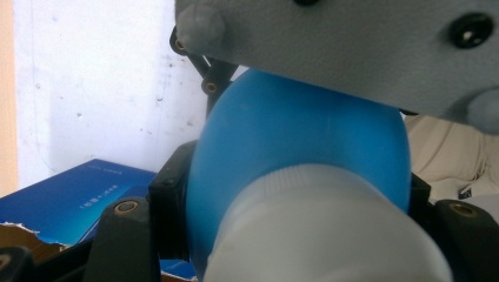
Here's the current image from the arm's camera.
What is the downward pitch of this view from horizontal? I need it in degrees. 76
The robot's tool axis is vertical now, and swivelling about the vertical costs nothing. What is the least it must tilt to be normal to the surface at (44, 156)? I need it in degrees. 0
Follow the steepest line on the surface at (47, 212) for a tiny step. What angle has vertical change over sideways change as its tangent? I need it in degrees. 88
